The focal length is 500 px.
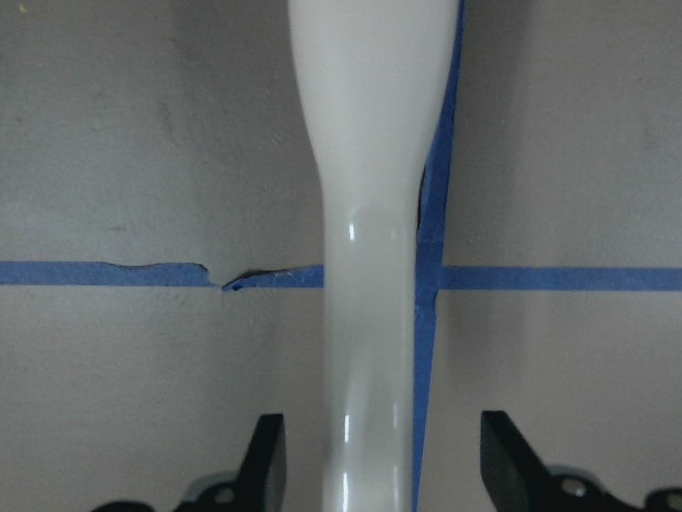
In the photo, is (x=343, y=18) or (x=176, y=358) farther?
(x=176, y=358)

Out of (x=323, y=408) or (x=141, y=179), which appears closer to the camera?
(x=141, y=179)

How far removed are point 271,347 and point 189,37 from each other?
0.118m

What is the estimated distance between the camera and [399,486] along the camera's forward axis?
12.6cm

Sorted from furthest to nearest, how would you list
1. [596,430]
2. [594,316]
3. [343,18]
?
[596,430]
[594,316]
[343,18]

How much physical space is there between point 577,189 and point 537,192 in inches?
0.56

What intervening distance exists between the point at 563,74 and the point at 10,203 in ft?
0.647

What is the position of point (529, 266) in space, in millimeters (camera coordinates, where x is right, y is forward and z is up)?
(72, 191, -4)

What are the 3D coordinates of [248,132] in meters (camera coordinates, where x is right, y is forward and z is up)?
(-0.031, 0.172, 0.042)

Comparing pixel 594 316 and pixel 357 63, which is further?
pixel 594 316

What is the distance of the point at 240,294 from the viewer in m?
0.196

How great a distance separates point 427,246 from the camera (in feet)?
0.615

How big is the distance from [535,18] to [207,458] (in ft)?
0.717

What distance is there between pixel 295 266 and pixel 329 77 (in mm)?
93

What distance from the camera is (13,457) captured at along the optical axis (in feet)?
0.754

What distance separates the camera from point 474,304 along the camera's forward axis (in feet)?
0.647

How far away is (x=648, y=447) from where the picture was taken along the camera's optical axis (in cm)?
22.6

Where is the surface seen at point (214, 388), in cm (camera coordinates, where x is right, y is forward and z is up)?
(-5.4, 21.4, -5.6)

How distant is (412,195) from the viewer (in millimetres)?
123

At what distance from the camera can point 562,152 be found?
17.3 cm

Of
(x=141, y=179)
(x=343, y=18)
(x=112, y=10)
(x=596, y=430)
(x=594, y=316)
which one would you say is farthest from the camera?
(x=596, y=430)

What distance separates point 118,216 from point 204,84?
5.8 cm

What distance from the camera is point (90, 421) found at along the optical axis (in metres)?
0.221
